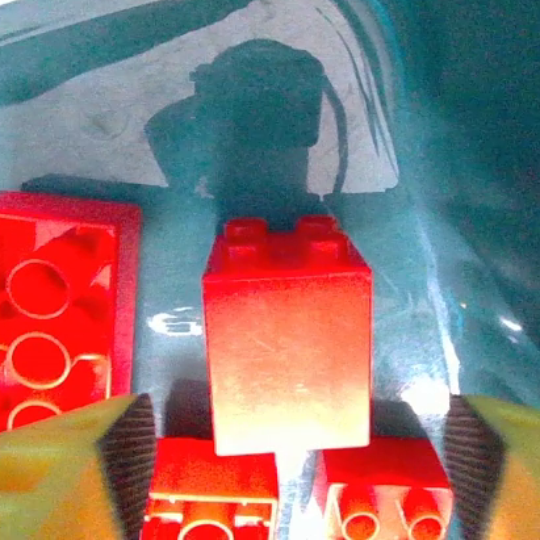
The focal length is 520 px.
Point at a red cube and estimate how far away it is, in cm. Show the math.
Pixel: (288, 350)
Endpoints: (285, 232), (294, 449)
Size in the image = √((294 − 285)² + (449 − 232)²) = 217 px
Actual size ≈ 4.5 cm
Distance from the camera = focal length × actual size / size in the image = 520 × 4.5 / 217 = 10.8 cm
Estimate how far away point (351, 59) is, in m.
0.113
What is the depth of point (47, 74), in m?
0.107
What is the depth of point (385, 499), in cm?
12.2
